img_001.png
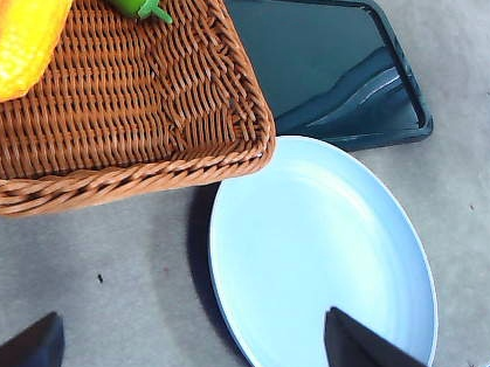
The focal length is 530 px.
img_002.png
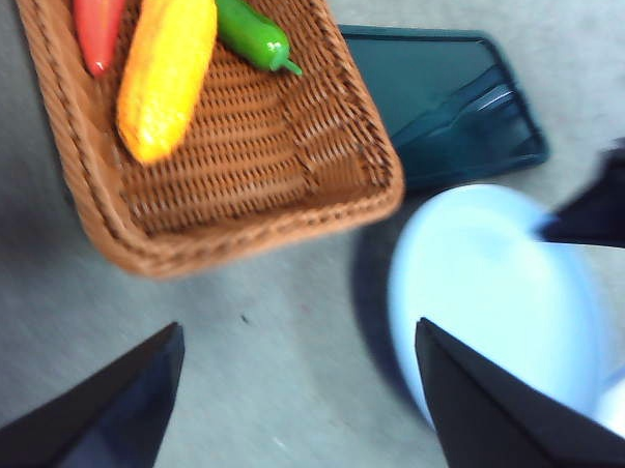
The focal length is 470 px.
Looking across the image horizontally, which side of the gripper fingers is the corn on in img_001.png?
left
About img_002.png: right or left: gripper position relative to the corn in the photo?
right
